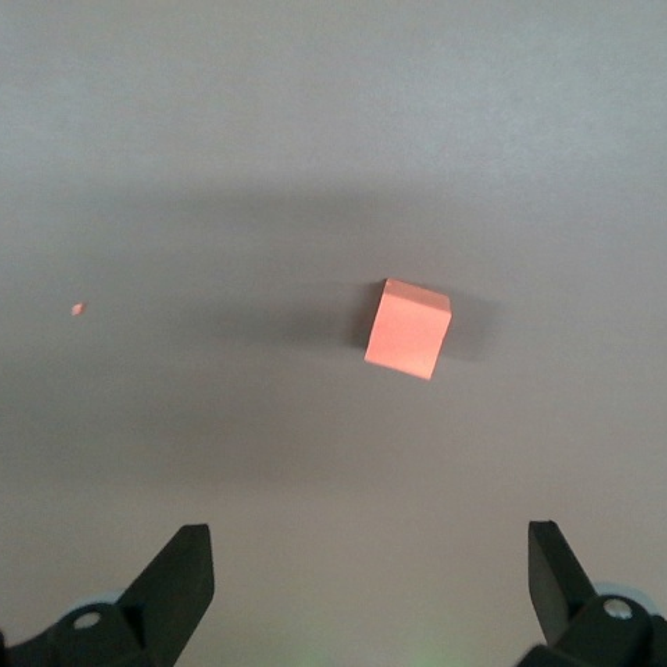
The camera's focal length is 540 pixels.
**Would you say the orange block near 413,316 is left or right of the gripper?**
right

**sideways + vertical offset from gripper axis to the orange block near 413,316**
Shift 1.9 cm right and 4.4 cm up.

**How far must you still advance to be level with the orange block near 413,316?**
27.9 cm or so.

